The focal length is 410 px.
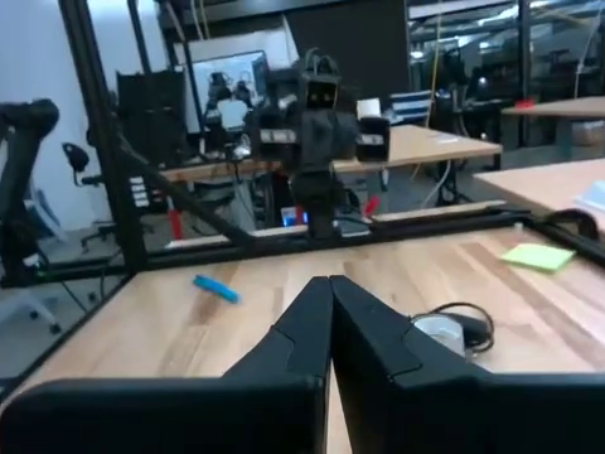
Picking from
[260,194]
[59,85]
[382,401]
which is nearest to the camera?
[382,401]

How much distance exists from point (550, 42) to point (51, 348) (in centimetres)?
471.1

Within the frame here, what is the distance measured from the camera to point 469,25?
4.124 m

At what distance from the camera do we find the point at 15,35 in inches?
121.82

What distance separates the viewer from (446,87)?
426.8 cm

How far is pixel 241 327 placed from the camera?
0.512 metres

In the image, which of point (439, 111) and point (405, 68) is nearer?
point (439, 111)

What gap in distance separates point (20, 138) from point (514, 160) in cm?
375.4

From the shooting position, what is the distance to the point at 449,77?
424.3 centimetres

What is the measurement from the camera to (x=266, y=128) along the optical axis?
48.5 cm

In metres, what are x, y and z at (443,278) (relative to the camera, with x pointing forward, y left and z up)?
(0.570, -0.194, -0.070)

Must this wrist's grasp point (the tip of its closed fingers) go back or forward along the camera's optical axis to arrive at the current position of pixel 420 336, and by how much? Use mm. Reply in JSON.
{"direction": "back", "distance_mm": 35}

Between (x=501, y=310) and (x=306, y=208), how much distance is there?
0.372m

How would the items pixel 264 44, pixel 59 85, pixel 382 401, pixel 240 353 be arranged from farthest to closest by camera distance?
1. pixel 264 44
2. pixel 59 85
3. pixel 240 353
4. pixel 382 401

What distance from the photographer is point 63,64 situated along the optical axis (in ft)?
10.479

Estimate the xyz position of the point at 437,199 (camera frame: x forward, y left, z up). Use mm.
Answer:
(2827, -928, 186)

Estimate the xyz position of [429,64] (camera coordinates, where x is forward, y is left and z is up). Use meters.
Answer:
(4.260, -1.312, 1.678)

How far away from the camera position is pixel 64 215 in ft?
11.480

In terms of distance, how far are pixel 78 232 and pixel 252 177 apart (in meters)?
1.922

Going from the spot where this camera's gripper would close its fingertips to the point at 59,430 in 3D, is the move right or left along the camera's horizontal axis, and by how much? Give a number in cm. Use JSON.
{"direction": "left", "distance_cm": 3.2}

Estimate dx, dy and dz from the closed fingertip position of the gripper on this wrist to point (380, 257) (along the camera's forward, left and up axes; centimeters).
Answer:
(56.5, -11.5, -3.2)

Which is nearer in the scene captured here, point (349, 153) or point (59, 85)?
point (349, 153)

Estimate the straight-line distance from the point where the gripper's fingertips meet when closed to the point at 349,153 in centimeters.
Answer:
39.7

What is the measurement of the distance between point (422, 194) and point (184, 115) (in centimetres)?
176.6

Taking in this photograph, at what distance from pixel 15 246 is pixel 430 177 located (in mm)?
3088

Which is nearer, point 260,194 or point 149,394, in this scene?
point 149,394

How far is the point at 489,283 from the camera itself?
1.757 ft
